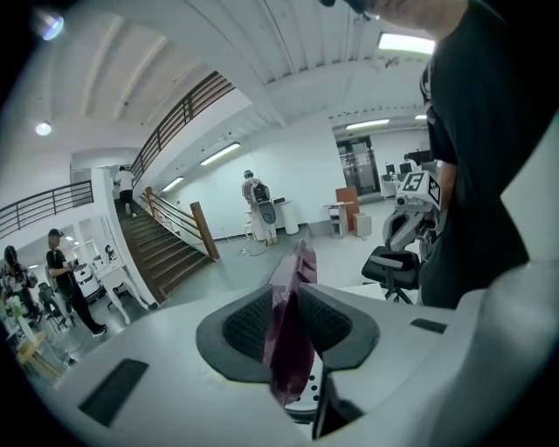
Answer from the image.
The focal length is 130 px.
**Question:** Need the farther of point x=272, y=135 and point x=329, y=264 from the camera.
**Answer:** Point x=272, y=135

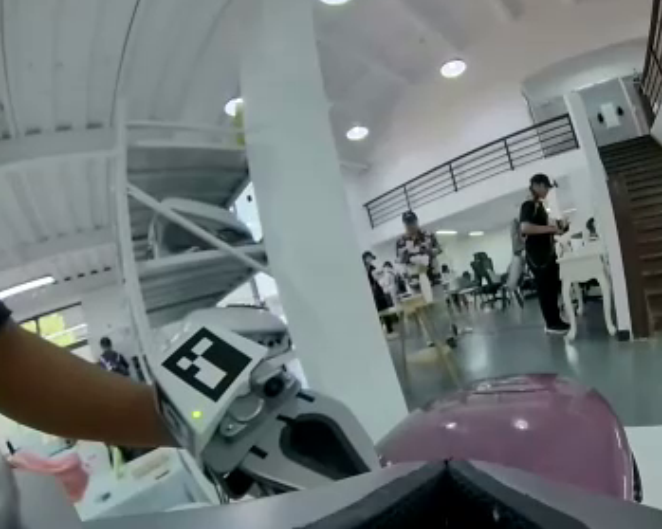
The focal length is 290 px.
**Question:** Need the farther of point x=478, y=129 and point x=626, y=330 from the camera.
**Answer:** Point x=478, y=129

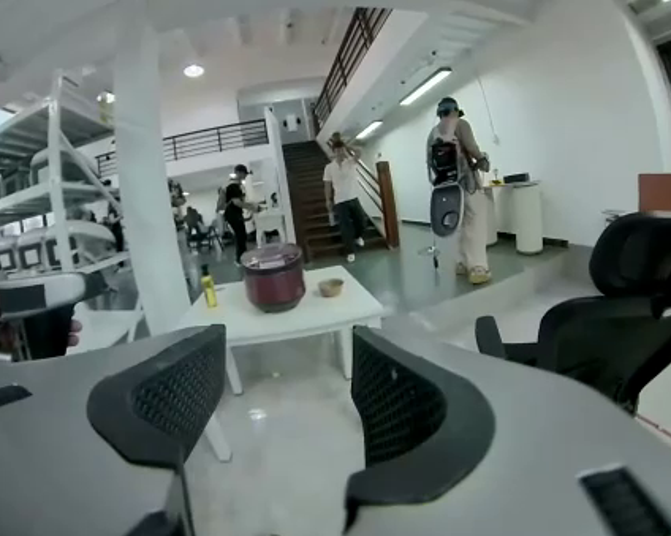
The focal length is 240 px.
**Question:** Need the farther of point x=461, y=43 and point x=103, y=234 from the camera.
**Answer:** Point x=461, y=43

